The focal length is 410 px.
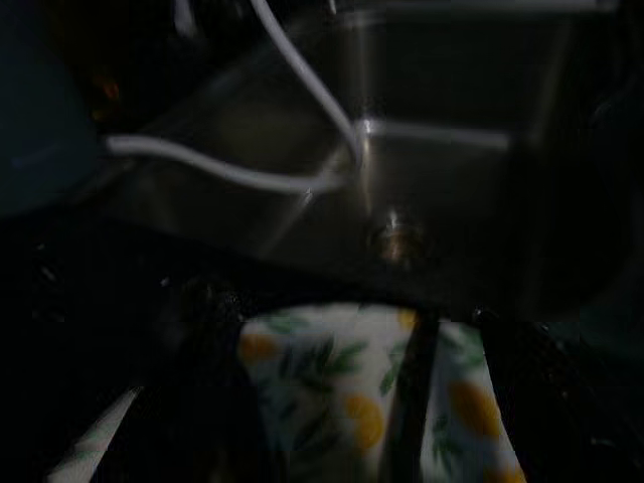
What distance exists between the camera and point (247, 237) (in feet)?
1.540

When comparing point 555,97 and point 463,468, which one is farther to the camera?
point 555,97

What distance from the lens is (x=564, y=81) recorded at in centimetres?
51.0

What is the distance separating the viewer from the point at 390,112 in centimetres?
64.9

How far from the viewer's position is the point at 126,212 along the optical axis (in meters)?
0.313

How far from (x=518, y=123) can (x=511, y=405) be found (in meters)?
0.579

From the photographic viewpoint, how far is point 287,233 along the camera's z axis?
51.9cm

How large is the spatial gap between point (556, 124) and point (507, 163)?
7.6 cm

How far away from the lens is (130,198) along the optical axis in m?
0.317

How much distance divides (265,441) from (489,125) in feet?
1.944

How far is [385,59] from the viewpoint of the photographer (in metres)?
0.602

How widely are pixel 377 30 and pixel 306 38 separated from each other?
0.389 feet

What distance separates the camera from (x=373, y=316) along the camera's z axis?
155mm

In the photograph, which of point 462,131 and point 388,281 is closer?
point 388,281

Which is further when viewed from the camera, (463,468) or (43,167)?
(43,167)

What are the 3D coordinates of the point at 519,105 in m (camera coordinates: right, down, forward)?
(0.269, -0.187, 0.566)

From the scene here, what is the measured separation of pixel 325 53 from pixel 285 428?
0.535 metres

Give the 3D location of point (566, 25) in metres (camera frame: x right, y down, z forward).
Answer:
(0.285, -0.255, 0.484)

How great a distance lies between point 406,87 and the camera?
0.618m

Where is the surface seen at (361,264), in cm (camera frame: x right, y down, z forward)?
(4.3, 2.9, 49.1)

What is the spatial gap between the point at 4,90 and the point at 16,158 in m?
0.038

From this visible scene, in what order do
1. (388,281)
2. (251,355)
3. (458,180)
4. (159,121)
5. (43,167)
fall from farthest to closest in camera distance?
(458,180)
(388,281)
(159,121)
(43,167)
(251,355)

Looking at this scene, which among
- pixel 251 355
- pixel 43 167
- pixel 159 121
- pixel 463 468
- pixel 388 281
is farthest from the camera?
pixel 388 281
